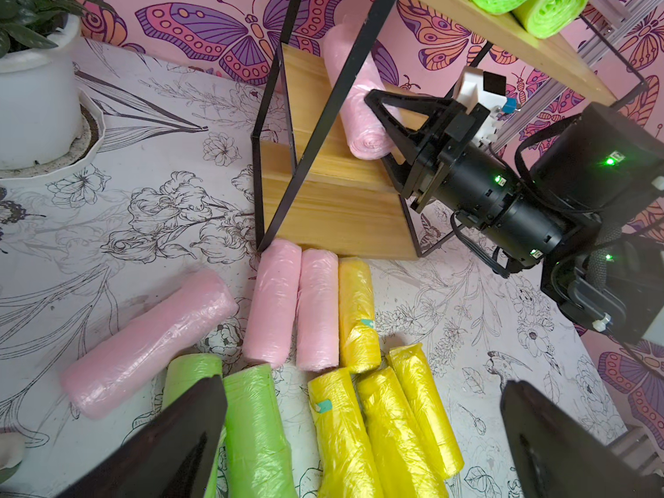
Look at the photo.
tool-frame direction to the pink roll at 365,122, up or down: up
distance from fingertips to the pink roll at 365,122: 23.5 cm
